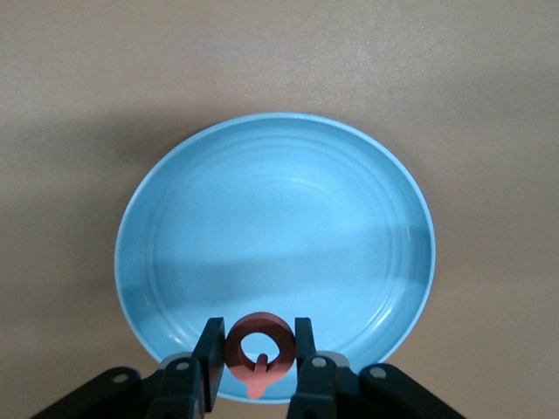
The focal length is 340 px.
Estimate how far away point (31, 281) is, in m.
0.225
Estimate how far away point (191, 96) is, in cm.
19.8
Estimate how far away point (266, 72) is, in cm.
19.7
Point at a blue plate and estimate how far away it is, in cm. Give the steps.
Position in the image: (282, 214)
Endpoints: (119, 231), (434, 247)
Apparent span = sqrt((434 - 119)^2 + (247 - 231)^2) = 315 px
Actual span: about 19.0 cm
Depth = focal length * actual span / apparent span = 340 * 19.0 / 315 = 20.5 cm
